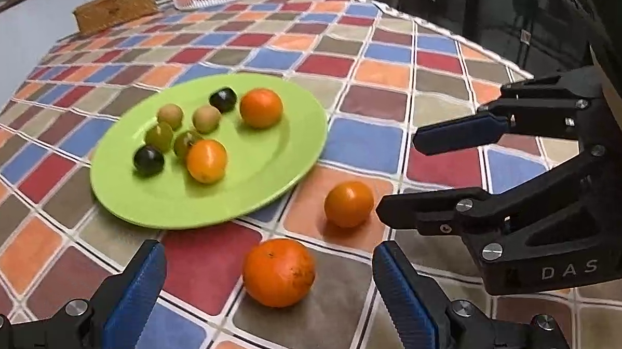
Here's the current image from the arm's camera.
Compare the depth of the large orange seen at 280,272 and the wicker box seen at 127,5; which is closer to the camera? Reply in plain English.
The large orange is nearer the lens.

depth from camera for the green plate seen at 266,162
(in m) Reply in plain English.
About 0.262 meters.

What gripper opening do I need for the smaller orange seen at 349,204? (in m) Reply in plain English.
I'd put it at 0.031 meters.

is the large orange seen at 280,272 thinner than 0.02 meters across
No

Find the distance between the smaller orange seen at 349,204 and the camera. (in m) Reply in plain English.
Estimated at 0.196 meters.

